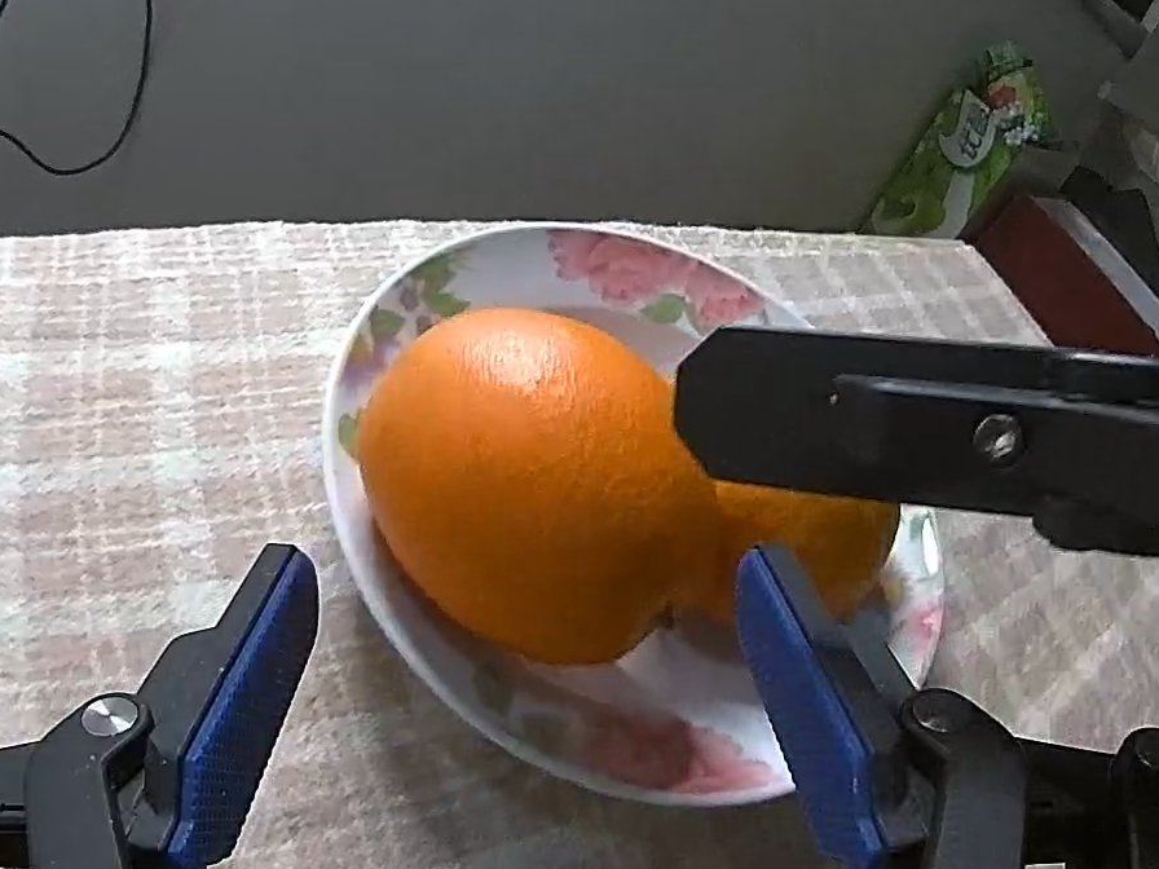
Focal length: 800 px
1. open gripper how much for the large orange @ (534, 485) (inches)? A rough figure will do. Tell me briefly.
Looks like 3 inches.
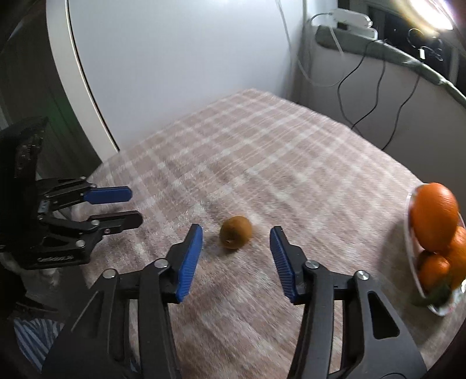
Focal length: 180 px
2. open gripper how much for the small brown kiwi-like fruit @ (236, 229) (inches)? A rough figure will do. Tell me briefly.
Looks like 1 inch.
